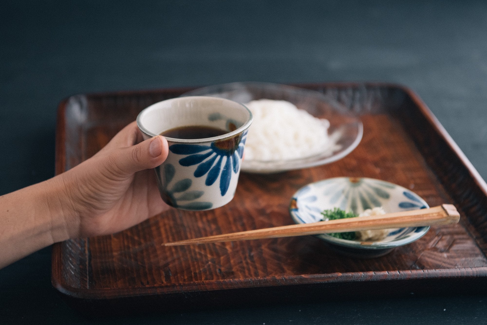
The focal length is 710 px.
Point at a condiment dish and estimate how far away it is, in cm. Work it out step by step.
Position in the image: (357, 204)
Opposite edges: (291, 199), (428, 227)
Size in the image = √((428 - 291)² + (227 - 199)²) = 140 px
Physical size ≈ 11.2 cm
Distance from the camera = focal length · physical size / size in the image = 710 · 11.2 / 140 = 56.8 cm
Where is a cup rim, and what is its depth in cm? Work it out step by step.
Position in the image: (194, 140)
Opposite edges: (136, 120), (251, 123)
Size in the image = √((251 - 136)² + (123 - 120)²) = 115 px
Physical size ≈ 7.7 cm
Distance from the camera = focal length · physical size / size in the image = 710 · 7.7 / 115 = 47.5 cm
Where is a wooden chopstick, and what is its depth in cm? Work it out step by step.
Position in the image: (340, 226)
Opposite edges: (167, 243), (459, 214)
Size in the image = √((459 - 167)² + (243 - 214)²) = 293 px
Physical size ≈ 20.6 cm
Distance from the camera = focal length · physical size / size in the image = 710 · 20.6 / 293 = 49.9 cm
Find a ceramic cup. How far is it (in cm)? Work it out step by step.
Position in the image: (198, 156)
Opposite edges: (195, 97), (202, 209)
Size in the image = √((202 - 195)² + (209 - 97)²) = 112 px
Physical size ≈ 7.9 cm
Distance from the camera = focal length · physical size / size in the image = 710 · 7.9 / 112 = 50.1 cm
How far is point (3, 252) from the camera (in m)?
0.50
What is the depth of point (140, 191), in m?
0.56
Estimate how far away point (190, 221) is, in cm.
56.9
